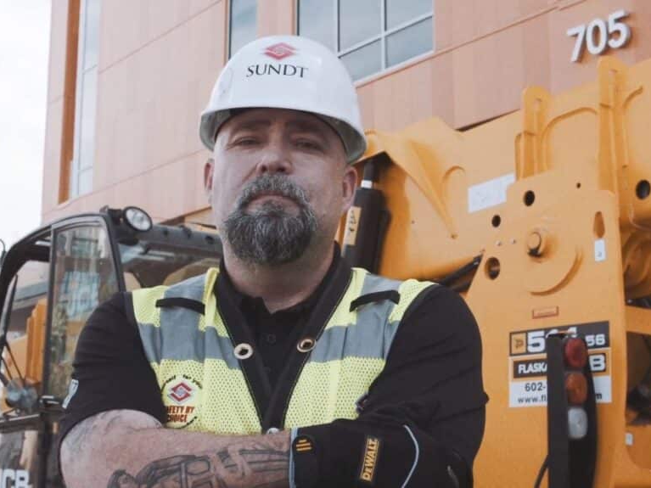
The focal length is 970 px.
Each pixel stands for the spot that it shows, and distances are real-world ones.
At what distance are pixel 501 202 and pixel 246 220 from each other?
75.9 inches

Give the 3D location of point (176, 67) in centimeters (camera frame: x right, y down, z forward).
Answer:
(-221, -261, 1435)

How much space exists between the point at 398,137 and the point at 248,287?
7.74ft

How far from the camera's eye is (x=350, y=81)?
2.57 metres

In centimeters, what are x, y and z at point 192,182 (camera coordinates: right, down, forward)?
(-184, -85, 1341)

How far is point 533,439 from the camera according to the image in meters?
3.36

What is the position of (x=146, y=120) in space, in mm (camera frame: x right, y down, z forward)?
(-2730, -1889, 14753)

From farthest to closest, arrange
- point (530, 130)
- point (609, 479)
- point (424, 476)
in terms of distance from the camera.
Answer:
point (530, 130) > point (609, 479) > point (424, 476)

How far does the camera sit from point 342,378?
207 centimetres

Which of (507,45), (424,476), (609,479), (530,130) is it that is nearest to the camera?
(424,476)

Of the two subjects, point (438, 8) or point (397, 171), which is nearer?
point (397, 171)

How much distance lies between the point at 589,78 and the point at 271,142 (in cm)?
639

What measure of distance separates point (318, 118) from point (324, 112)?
0.04m

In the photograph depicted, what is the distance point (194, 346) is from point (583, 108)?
2109 mm

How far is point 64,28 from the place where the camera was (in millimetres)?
18002

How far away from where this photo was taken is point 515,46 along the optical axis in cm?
911

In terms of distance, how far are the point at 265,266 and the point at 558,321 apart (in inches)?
59.2

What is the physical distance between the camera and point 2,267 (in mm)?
4863

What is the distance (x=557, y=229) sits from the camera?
11.3 feet

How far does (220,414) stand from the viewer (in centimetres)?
207

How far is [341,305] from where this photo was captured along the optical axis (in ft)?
7.29

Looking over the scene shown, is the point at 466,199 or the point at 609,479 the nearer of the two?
the point at 609,479

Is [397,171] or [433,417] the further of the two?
[397,171]
